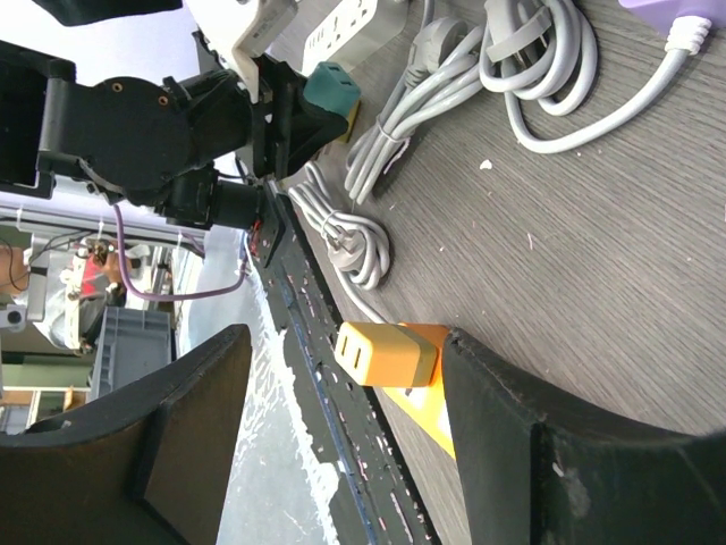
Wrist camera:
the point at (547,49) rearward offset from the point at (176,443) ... 0.168 m
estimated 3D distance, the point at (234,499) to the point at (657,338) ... 0.593 m
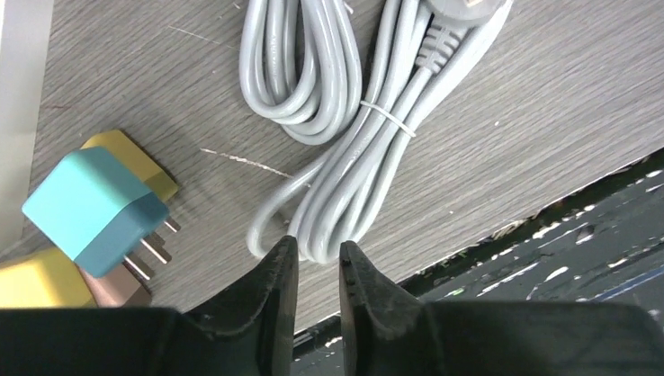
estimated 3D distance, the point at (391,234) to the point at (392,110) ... 0.077 m
